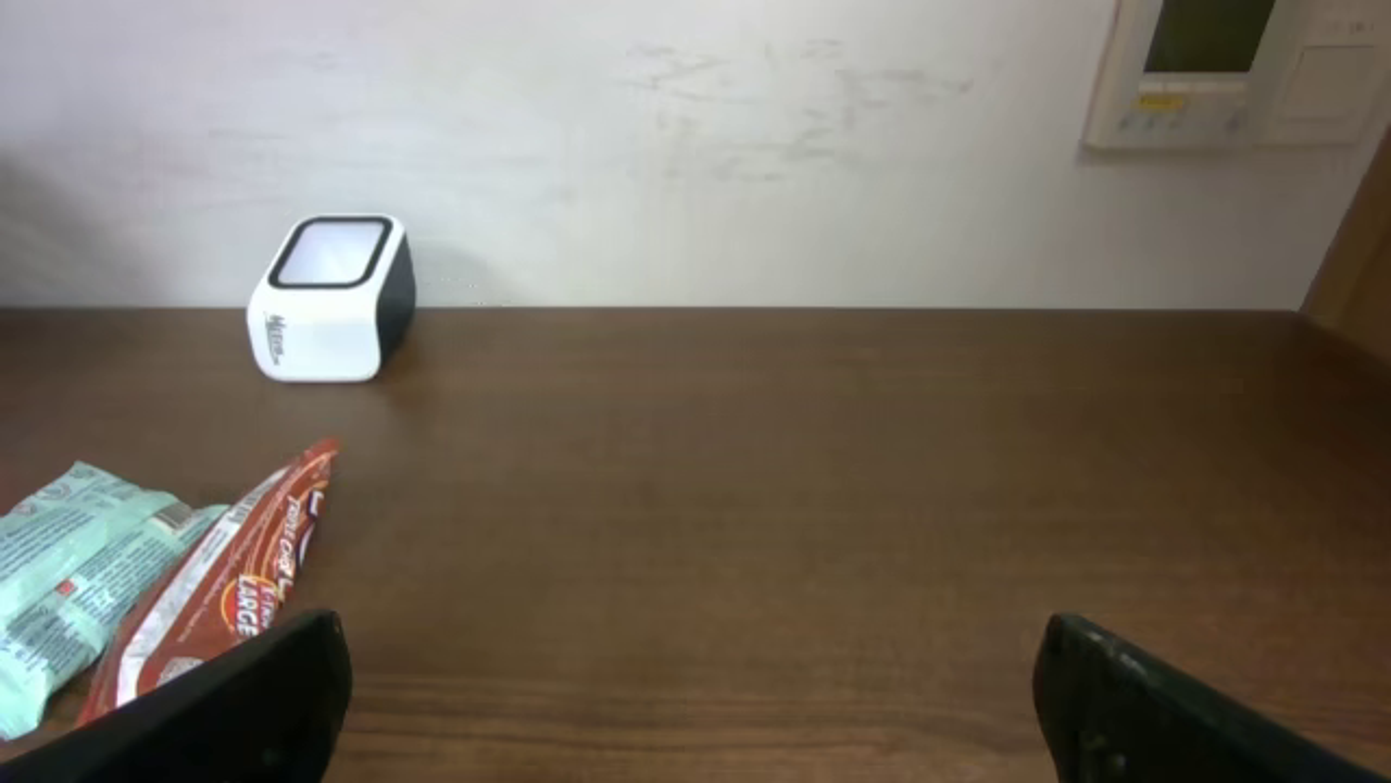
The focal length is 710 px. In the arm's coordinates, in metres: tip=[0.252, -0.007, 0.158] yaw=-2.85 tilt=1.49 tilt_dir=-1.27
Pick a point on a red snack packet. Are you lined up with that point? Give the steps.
Red snack packet: at (214, 601)
Spot straight below the gripper: below the picture
Error right in the picture ≈ -0.206 m
Error up in the picture ≈ 0.149 m
Picture right, in the arm's axes = (cos(yaw), sin(yaw)) = (cos(-2.85), sin(-2.85)) = (-0.958, -0.287)
Picture up, in the arm's axes = (-sin(yaw), cos(yaw)) = (0.287, -0.958)
Move = error right * picture right + error up * picture up = -0.206 * (-0.958, -0.287) + 0.149 * (0.287, -0.958) = (0.240, -0.084) m
New position = tip + move = (0.252, -0.007) + (0.240, -0.084) = (0.492, -0.091) m
Distance to move = sqrt(0.240^2 + (-0.084)^2) = 0.254 m
Lined up (within 0.02 m)? 0.254 >= 0.02, so no
